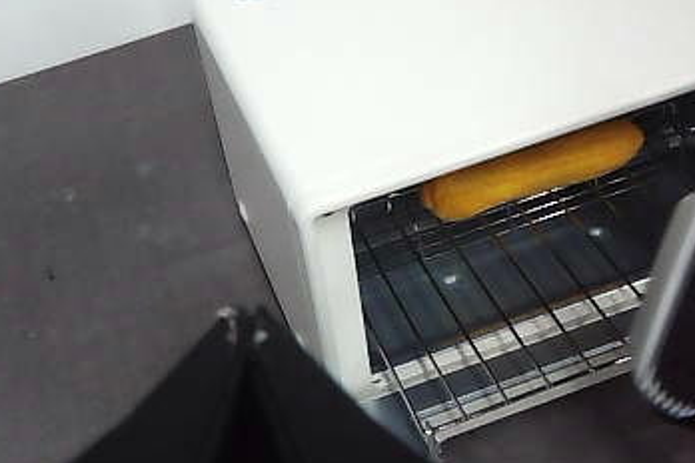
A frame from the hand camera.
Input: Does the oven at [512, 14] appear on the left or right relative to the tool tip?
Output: right
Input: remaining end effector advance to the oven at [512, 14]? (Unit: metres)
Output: 0.356
